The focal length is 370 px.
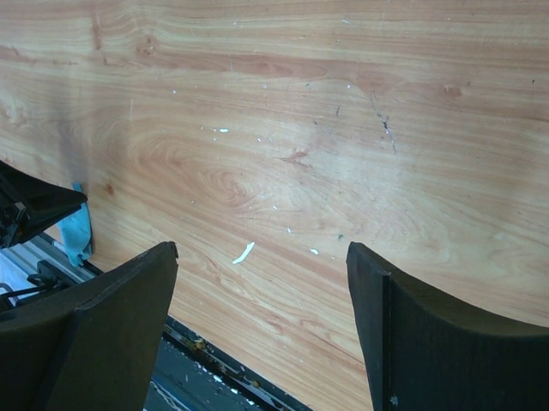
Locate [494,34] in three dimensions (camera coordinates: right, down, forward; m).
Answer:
(0.114, -0.089, 0.188)

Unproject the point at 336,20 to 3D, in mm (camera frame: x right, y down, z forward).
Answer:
(40, -120, 236)

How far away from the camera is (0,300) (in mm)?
445

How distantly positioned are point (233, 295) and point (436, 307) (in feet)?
0.897

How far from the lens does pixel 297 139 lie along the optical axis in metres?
0.269

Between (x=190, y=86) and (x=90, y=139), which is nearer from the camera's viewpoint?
(x=190, y=86)

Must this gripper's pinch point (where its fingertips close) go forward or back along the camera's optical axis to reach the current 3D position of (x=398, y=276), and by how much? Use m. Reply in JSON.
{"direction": "back", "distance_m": 0.045}

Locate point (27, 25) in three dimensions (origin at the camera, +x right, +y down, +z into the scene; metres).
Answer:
(-0.325, -0.238, 0.480)

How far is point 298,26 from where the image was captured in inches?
9.96

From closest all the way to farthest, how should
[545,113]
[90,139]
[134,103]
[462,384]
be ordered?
[462,384]
[545,113]
[134,103]
[90,139]

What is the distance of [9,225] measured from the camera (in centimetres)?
37.7

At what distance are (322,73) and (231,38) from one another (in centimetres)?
8.9

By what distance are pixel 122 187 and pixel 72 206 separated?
8.0cm

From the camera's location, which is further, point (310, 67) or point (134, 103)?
point (134, 103)

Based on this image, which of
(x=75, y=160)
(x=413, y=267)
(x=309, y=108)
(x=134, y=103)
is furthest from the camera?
(x=75, y=160)

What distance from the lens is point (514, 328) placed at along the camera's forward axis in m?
0.064

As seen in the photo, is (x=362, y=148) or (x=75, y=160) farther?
(x=75, y=160)

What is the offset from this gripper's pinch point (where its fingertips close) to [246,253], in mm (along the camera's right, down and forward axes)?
(-18, 22, 169)

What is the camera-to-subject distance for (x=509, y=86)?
188 mm

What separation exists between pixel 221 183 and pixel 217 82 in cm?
8.5

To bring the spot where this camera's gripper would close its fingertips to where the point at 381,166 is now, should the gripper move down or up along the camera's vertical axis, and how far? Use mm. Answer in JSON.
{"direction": "up", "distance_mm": 44}

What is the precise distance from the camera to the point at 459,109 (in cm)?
20.4

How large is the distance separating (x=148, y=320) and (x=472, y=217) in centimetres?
18.2

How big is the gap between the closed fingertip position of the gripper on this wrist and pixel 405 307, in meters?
0.074

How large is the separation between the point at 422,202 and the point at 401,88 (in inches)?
2.76

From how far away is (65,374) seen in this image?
7.1 cm

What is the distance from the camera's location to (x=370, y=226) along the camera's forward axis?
0.813ft
